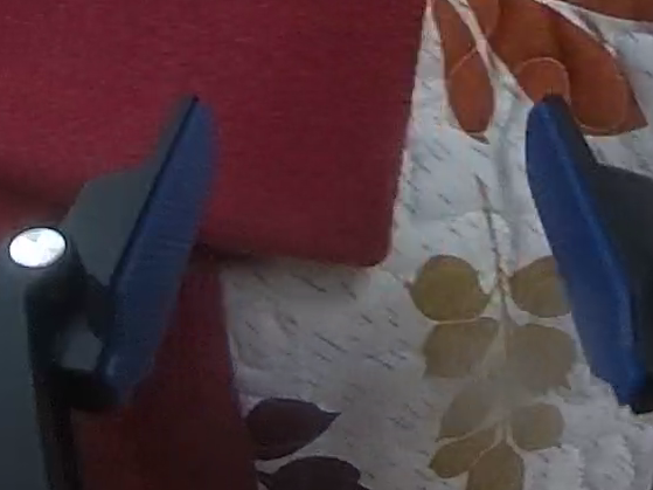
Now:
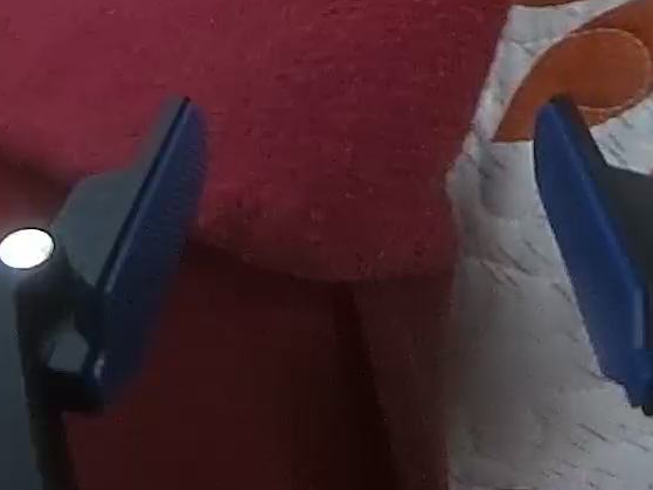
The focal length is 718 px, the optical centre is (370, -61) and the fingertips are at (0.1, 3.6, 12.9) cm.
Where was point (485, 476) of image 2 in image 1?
[254, 385]
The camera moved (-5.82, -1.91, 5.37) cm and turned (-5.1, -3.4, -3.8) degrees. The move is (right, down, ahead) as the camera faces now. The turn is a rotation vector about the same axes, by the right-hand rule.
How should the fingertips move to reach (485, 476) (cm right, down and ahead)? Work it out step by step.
Same point in image 1: (254, 385)
Lens distortion: too large to triangulate
Depth ≈ 13.6 cm
Right of the camera ≈ 2.8 cm
Down from the camera ≈ 12.9 cm
Offset = (right, down, depth) − fingertips = (2.8, 12.9, 13.6) − (0.1, 3.6, 12.9) = (2.7, 9.3, 0.7) cm
Would closing now pinch that exact spot? no
